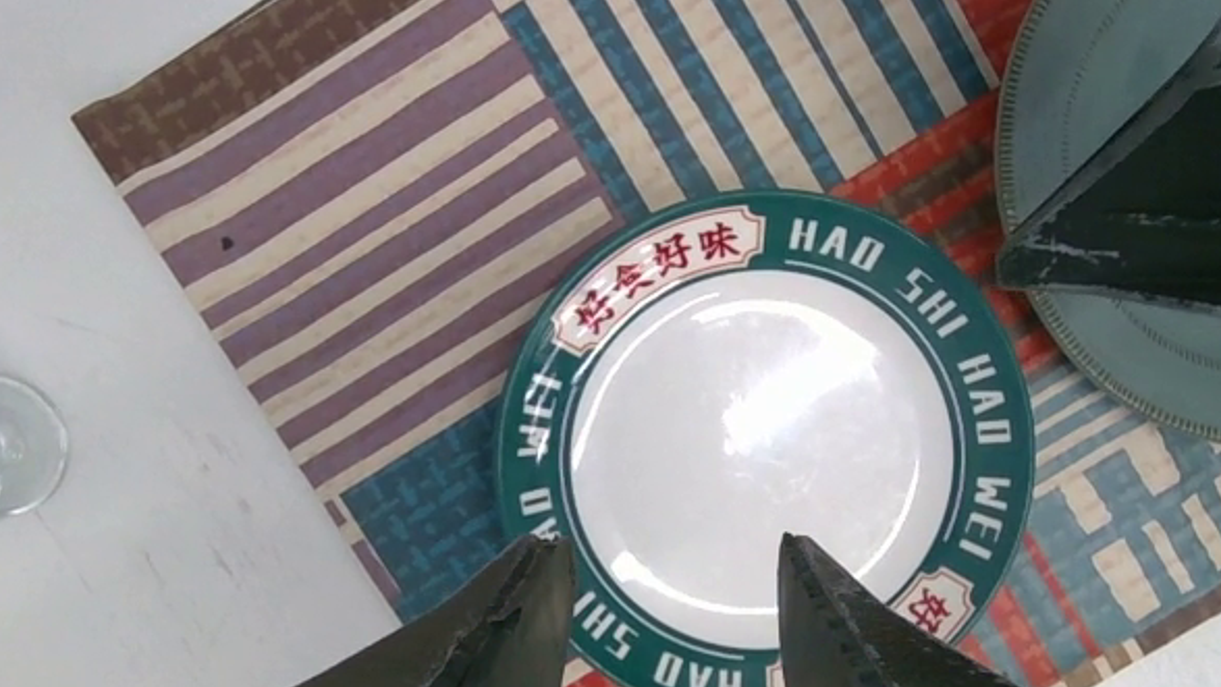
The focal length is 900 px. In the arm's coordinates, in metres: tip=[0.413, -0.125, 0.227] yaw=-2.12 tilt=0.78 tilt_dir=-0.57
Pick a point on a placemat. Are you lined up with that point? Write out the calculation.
Placemat: at (493, 86)
Where the gripper would land, going straight down: (664, 431)
Gap right in the image ~ -0.066 m
Gap up in the image ~ 0.131 m
Image right, in the arm's axes = (cos(yaw), sin(yaw)) = (cos(-2.12), sin(-2.12)) = (-0.522, -0.853)
Image up, in the arm's axes = (-sin(yaw), cos(yaw)) = (0.853, -0.522)
Move = gap right * image right + gap up * image up = -0.066 * (-0.522, -0.853) + 0.131 * (0.853, -0.522) = (0.146, -0.012) m
New position = tip + move = (0.413, -0.125) + (0.146, -0.012) = (0.559, -0.137) m
Distance to move = sqrt(0.146**2 + (-0.012)**2) = 0.146 m
Lined up (within 0.02 m)? 0.146 >= 0.02, so no
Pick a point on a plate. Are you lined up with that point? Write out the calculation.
Plate: at (767, 387)
Where the gripper would land, going straight down: (664, 431)
Gap right in the image ~ 0.039 m
Gap up in the image ~ 0.017 m
Image right, in the arm's axes = (cos(yaw), sin(yaw)) = (cos(-2.12), sin(-2.12)) = (-0.522, -0.853)
Image up, in the arm's axes = (-sin(yaw), cos(yaw)) = (0.853, -0.522)
Move = gap right * image right + gap up * image up = 0.039 * (-0.522, -0.853) + 0.017 * (0.853, -0.522) = (-0.006, -0.042) m
New position = tip + move = (0.413, -0.125) + (-0.006, -0.042) = (0.407, -0.167) m
Distance to move = sqrt((-0.006)**2 + (-0.042)**2) = 0.042 m
Lined up (within 0.02 m)? 0.042 >= 0.02, so no
